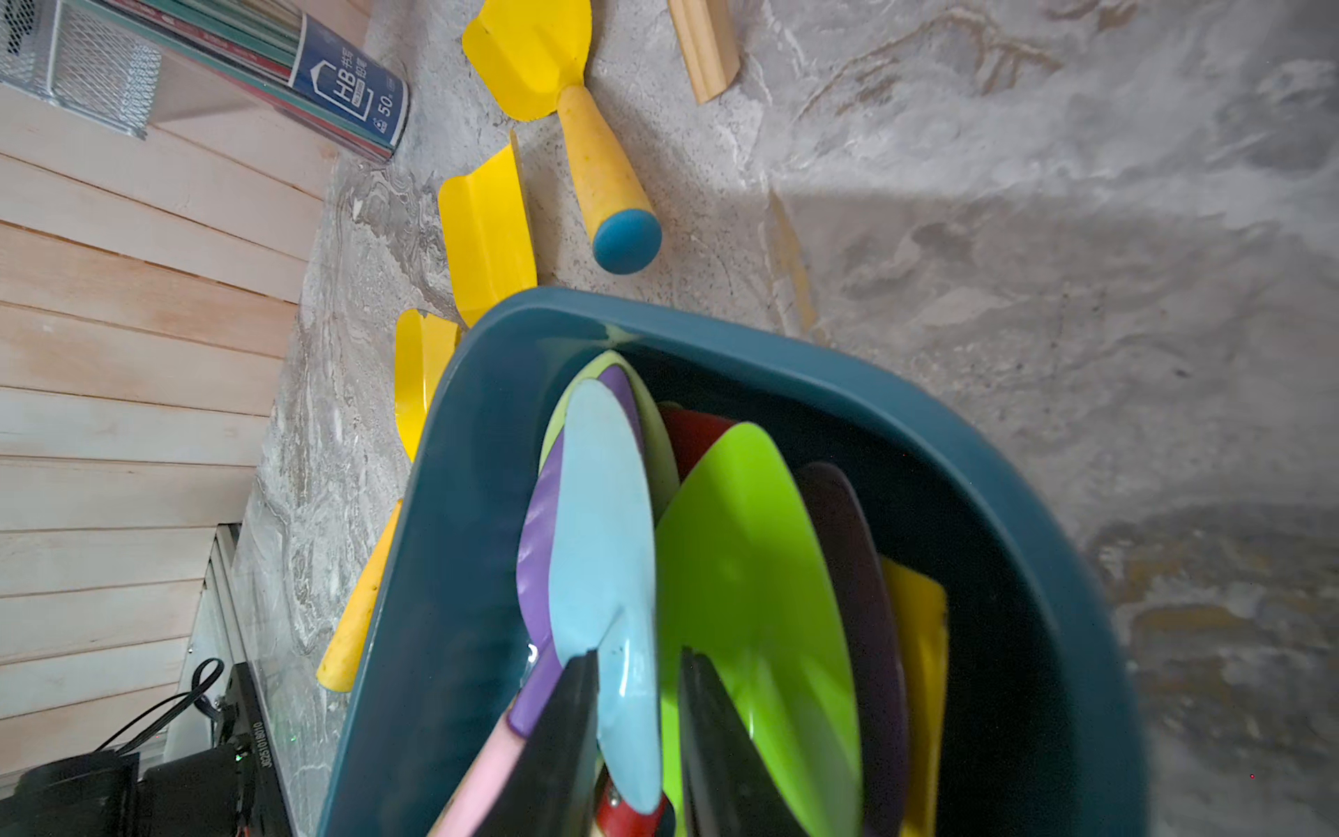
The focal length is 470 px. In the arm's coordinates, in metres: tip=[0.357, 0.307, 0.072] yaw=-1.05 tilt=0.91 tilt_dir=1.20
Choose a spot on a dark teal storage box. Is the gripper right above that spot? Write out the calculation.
Dark teal storage box: pixel (448, 582)
Where the gripper would land: (645, 679)
Gap right in the image ≈ -0.099 m
Gap up in the image ≈ 0.007 m
Image right, in the arm's axes = (cos(yaw), sin(yaw)) = (cos(-1.05), sin(-1.05)) = (0.498, -0.867)
Image up, in the arm's axes = (-sin(yaw), cos(yaw)) = (0.867, 0.498)
Move = gap right × image right + gap up × image up = -0.099 × (0.498, -0.867) + 0.007 × (0.867, 0.498) = (-0.043, 0.089) m
Target = tip + move = (0.357, 0.307) + (-0.043, 0.089) = (0.314, 0.396) m
Length of the move = √((-0.043)² + 0.089²) = 0.099 m
Lined up (within 0.02 m)? 0.099 ≥ 0.02, so no
